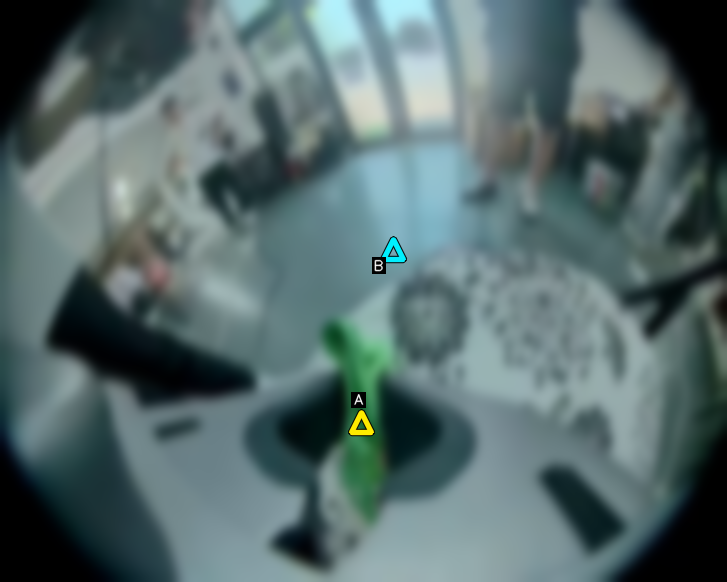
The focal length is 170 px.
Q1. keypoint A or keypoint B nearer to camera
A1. Keypoint A

